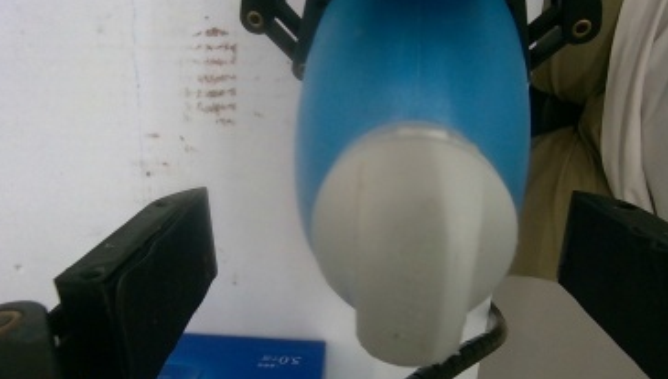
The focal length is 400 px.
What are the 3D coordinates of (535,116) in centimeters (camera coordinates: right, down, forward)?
(25.0, -9.1, 48.2)

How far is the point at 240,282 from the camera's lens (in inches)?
13.60

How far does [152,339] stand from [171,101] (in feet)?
0.89

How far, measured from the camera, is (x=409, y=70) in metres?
0.09

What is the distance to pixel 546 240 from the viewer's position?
1.355ft

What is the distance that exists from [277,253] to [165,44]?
0.608 ft

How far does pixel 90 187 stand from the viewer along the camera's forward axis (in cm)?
33.2

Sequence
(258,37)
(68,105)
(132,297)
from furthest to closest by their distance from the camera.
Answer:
(68,105)
(258,37)
(132,297)

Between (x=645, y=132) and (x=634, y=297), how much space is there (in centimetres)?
35.8

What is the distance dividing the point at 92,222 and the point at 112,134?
78 mm

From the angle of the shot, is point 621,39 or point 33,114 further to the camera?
point 621,39

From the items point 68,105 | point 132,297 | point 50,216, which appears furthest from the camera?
point 50,216

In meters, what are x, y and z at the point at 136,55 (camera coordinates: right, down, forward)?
(-0.151, -0.102, 0.304)

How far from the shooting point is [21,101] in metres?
0.32

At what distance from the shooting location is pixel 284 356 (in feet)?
1.09

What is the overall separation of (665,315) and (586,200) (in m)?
0.03

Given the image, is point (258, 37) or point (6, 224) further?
point (6, 224)

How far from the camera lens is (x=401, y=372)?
0.36m

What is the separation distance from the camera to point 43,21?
0.990 ft

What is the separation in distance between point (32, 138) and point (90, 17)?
10.9 centimetres

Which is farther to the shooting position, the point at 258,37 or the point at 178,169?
the point at 178,169

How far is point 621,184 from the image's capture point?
14.37 inches

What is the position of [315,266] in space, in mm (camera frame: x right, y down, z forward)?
(-15, 65, 339)
